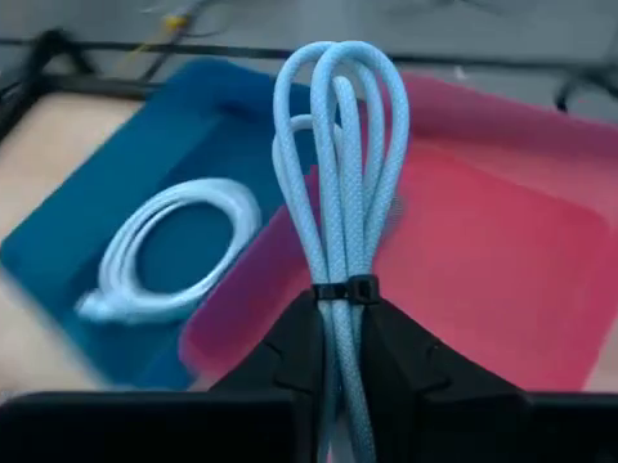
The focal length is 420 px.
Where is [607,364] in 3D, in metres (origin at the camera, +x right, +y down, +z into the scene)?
(0.171, 0.077, 0.244)

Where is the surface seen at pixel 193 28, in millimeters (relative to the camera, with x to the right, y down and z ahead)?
(-597, -1047, 2121)

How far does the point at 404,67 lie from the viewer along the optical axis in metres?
1.644

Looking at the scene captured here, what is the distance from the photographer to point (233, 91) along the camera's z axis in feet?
1.258

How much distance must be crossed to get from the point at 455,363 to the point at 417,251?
0.248 meters

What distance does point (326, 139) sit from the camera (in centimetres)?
9.8

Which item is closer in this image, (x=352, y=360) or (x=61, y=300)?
(x=352, y=360)

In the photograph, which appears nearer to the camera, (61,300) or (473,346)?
(473,346)

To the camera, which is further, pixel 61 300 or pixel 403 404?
pixel 61 300

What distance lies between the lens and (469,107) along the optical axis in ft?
1.021

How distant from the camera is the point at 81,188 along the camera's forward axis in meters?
0.344

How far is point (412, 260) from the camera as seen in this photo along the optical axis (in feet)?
1.002

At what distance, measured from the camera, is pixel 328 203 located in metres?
0.096

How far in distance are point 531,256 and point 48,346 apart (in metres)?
0.386

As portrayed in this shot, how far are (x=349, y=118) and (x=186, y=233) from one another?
0.967 feet

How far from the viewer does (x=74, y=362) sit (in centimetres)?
32.9

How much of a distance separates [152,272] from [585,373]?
12.46 inches

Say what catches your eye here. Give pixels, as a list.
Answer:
- pale bundled cable (337, 193)
